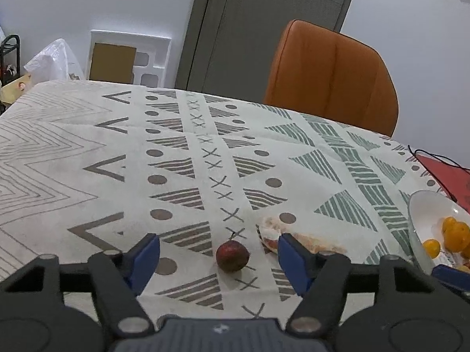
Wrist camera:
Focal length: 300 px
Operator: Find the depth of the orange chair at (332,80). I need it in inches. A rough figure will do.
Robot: 29 in.
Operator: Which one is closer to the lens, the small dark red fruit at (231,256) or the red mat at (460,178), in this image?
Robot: The small dark red fruit.
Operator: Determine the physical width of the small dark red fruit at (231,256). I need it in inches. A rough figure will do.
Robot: 1 in.
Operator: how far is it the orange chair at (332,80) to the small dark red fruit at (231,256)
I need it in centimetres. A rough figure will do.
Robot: 69 cm.
